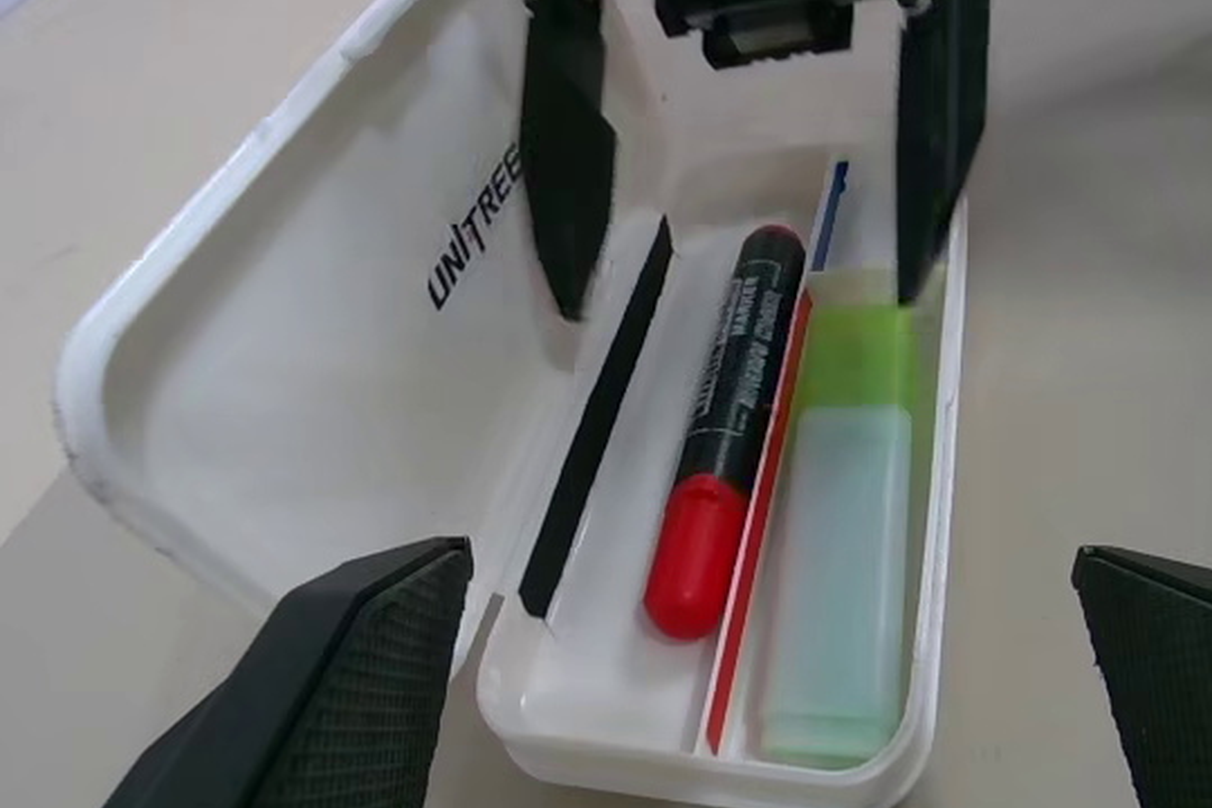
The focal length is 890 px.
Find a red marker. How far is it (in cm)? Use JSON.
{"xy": [705, 512], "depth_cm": 18.7}
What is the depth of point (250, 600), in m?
0.126
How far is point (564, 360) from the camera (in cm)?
21.7
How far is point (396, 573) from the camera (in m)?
0.083
